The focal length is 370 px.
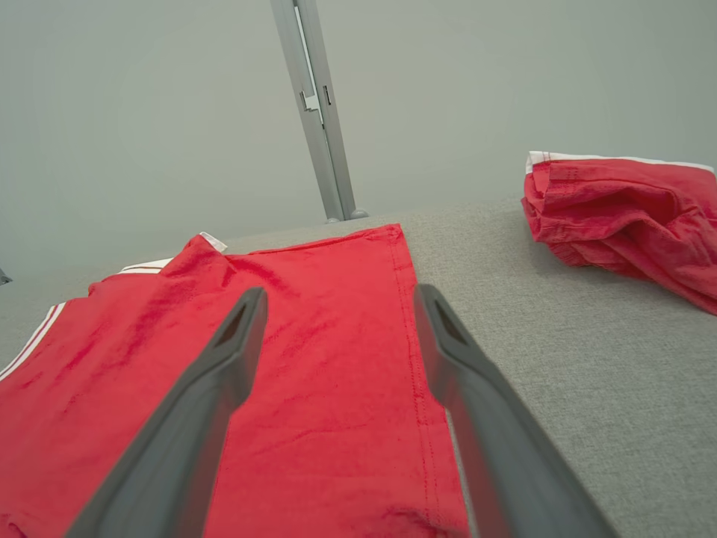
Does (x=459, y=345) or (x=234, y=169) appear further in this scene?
(x=234, y=169)

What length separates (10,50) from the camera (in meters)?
0.614

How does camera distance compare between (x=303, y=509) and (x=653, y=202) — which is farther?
(x=653, y=202)

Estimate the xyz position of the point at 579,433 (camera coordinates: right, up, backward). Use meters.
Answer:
(0.118, -0.088, -0.204)

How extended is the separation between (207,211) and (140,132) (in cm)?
20.5

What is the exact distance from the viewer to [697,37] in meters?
0.620

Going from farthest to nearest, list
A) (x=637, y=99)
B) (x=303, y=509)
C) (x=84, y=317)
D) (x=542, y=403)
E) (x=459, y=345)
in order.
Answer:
(x=637, y=99)
(x=84, y=317)
(x=542, y=403)
(x=303, y=509)
(x=459, y=345)

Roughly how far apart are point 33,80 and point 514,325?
0.930 metres

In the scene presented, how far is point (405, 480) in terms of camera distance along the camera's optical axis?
192 millimetres

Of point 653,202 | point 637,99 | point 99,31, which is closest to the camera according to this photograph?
point 653,202

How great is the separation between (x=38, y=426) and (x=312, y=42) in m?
0.660

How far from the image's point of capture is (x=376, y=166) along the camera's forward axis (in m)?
0.750

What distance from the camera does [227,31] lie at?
613 mm

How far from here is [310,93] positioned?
674mm

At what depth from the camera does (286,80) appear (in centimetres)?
65.7

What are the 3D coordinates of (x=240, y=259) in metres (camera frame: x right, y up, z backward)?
(-0.132, 0.010, -0.401)

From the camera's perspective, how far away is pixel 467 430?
7.3 centimetres

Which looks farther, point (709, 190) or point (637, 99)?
point (637, 99)

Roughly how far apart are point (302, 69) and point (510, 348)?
0.605 meters

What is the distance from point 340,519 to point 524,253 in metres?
0.264

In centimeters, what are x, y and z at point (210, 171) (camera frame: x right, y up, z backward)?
(-31.1, 20.5, -74.7)

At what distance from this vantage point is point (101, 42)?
0.614 meters

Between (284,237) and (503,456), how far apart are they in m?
0.429
